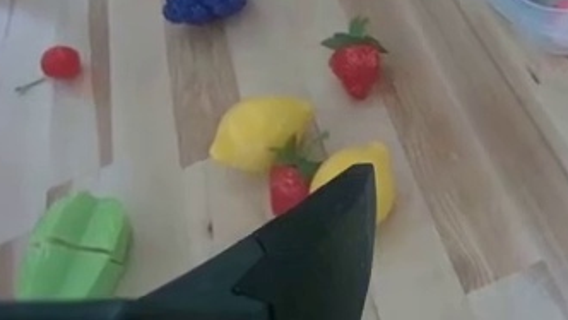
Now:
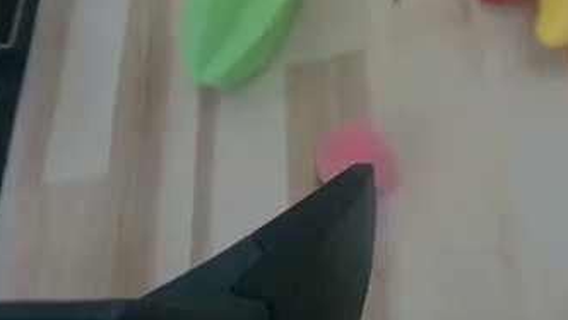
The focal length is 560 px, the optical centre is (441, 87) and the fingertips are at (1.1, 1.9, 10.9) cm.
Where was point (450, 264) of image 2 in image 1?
out of view
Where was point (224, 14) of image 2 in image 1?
[52, 282]
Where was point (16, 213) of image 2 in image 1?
out of view
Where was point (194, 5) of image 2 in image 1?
[26, 277]
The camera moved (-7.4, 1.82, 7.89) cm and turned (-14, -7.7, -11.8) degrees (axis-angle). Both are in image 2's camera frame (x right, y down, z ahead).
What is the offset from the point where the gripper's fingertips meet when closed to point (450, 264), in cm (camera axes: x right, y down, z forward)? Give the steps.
Same point in image 1: out of view, so can't triangulate
Depth ≈ 21.4 cm
Right of the camera = (x - centre x) · depth / focal length = (450 - 441) · 21.4 / 560 = 0.3 cm
Down from the camera = (y - centre y) · depth / focal length = (264 - 87) · 21.4 / 560 = 6.8 cm
Offset = (right, down, depth) - fingertips = (0.3, 6.8, 21.4) - (1.1, 1.9, 10.9) = (-0.8, 4.9, 10.5) cm
If I closed now, would that point be between the fingertips? no
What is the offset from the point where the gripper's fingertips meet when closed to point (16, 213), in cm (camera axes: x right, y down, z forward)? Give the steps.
Same point in image 1: out of view, so can't triangulate
Depth ≈ 25.3 cm
Right of the camera ≈ -19.5 cm
Down from the camera ≈ 5.8 cm
Offset = (right, down, depth) - fingertips = (-19.5, 5.8, 25.3) - (1.1, 1.9, 10.9) = (-20.6, 3.9, 14.4) cm
If I closed now, would that point be between the fingertips? no
